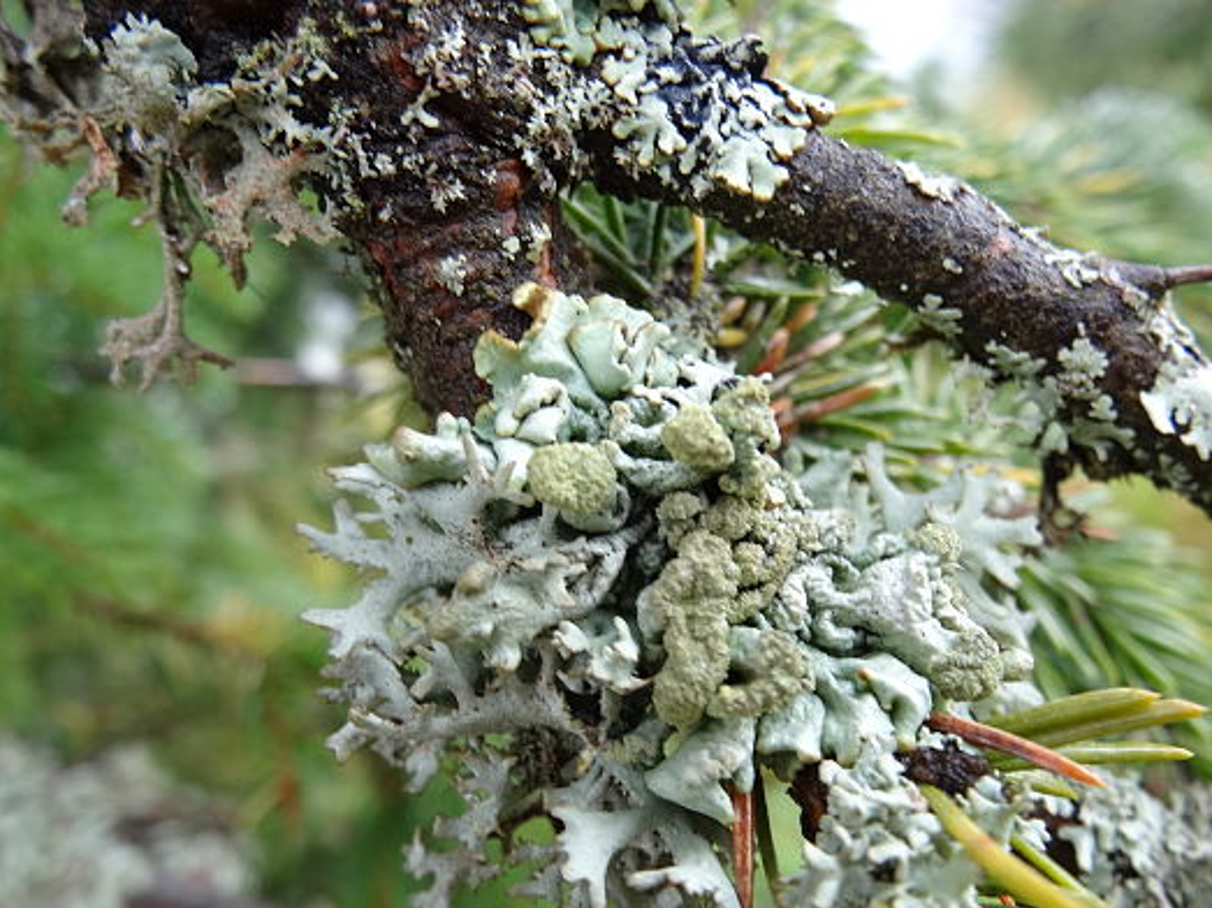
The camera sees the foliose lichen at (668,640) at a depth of 95 millimeters.
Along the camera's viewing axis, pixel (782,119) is 102 millimeters out.
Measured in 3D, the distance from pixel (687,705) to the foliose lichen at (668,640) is 4 millimeters.
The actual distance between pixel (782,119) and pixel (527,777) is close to 49 millimeters.
